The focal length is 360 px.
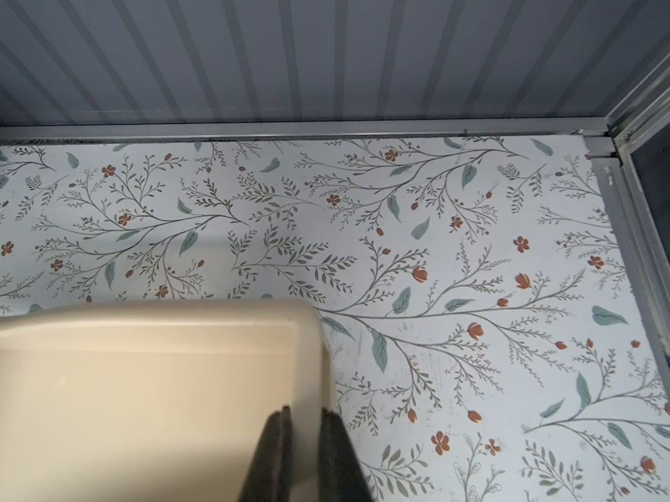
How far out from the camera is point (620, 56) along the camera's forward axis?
0.406 metres

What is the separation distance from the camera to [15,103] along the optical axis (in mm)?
446

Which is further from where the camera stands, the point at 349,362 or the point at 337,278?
the point at 337,278

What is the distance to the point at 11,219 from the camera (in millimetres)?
419

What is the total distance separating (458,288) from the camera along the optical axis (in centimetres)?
39.4

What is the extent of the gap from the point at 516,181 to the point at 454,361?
0.212 metres

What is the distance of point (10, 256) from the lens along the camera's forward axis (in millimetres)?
404

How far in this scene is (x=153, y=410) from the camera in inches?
5.87

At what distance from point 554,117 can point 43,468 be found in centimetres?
59.3

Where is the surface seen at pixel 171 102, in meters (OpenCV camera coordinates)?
(-0.219, -0.185, 0.451)

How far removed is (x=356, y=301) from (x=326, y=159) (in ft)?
0.564

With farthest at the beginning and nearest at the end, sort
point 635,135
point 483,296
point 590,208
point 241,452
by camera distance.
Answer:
point 635,135
point 590,208
point 483,296
point 241,452

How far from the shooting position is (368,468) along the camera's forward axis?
0.339m

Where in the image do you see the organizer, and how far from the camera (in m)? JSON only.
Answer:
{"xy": [89, 412], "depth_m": 0.152}

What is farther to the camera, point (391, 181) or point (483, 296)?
point (391, 181)

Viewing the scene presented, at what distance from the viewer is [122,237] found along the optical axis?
1.352ft

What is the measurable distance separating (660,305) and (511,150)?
8.38 inches

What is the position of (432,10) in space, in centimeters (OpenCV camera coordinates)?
(9.5, -22.3, 34.9)
